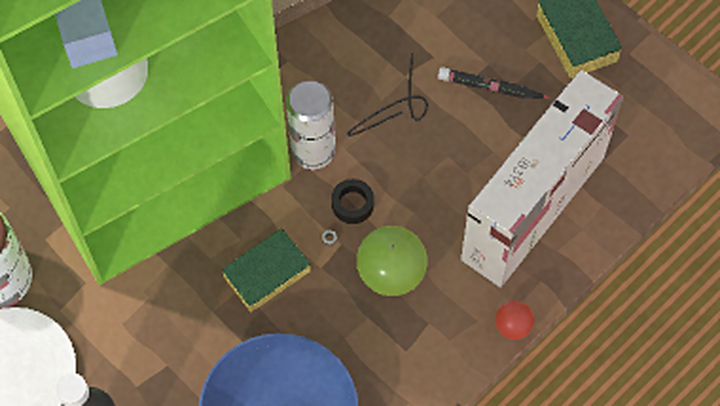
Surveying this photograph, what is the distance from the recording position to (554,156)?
5.345ft

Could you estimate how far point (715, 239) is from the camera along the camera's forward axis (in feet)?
8.15

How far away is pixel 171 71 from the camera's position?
153.1 cm

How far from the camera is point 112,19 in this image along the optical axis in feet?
4.58

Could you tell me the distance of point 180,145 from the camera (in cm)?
165.1

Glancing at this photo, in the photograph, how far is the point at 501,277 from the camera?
5.608ft

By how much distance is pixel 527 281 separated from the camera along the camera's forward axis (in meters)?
1.74
